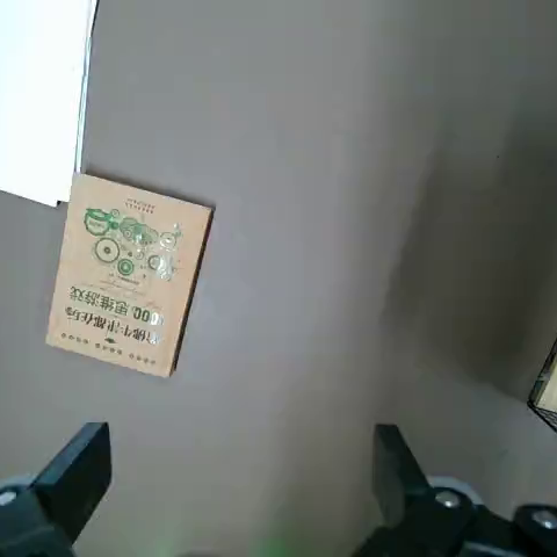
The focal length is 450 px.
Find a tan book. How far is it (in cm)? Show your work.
Position in the image: (134, 243)
Edge pixels: (102, 360), (144, 191)
Span in the image = √((144 − 102)² + (360 − 191)²) = 174 px
Real span ≈ 23.1 cm
Distance = focal length × real span ÷ span in the image = 450 × 23.1 ÷ 174 = 59.7 cm
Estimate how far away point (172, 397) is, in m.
0.615
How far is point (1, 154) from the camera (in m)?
0.555
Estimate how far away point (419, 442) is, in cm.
61.4
